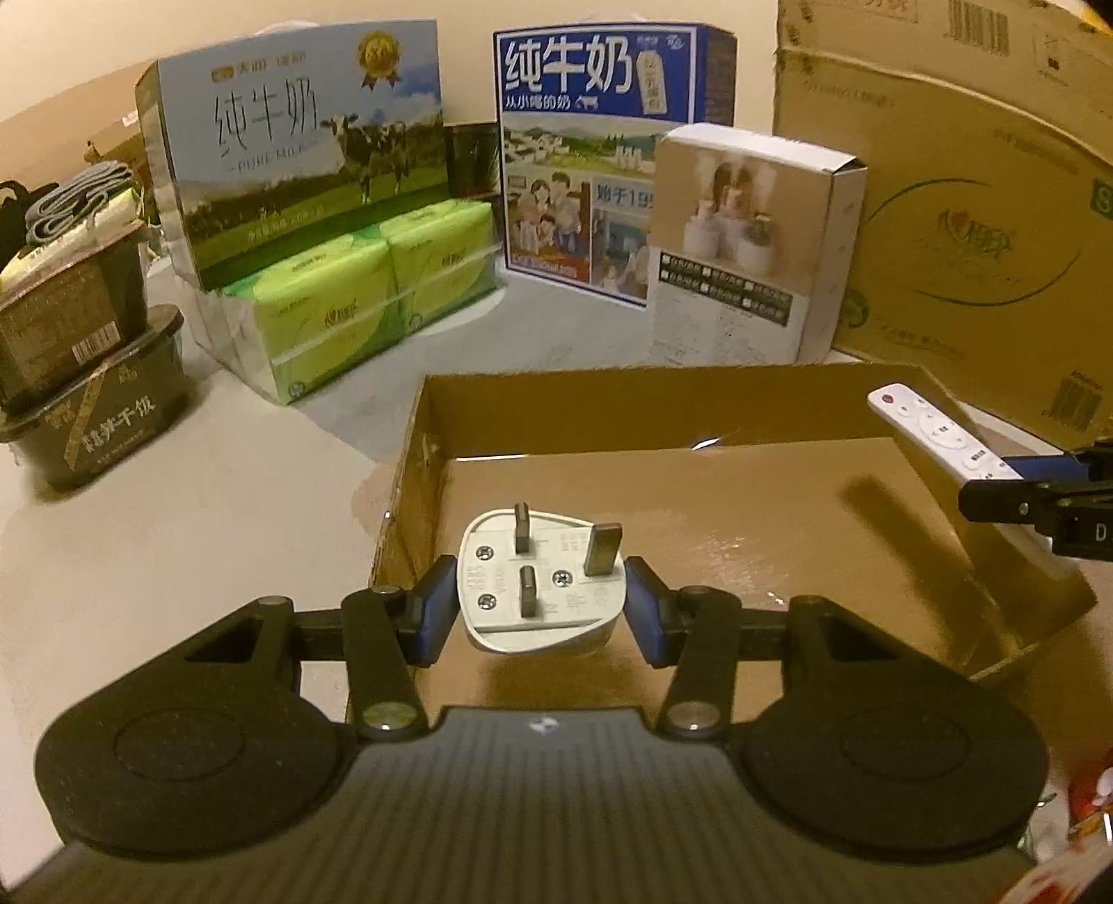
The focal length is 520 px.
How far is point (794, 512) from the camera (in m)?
0.281
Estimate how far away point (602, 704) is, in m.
0.199
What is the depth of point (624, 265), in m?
0.479
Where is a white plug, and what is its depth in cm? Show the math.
Position in the image: (539, 578)
Edge pixels: (458, 583), (624, 570)
Apparent size = √((624 - 458)² + (583 - 570)²) = 167 px
Real size ≈ 4.5 cm
Depth = focal length · real size / apparent size = 520 · 4.5 / 167 = 14.0 cm
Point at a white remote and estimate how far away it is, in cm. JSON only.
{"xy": [910, 412], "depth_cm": 21.4}
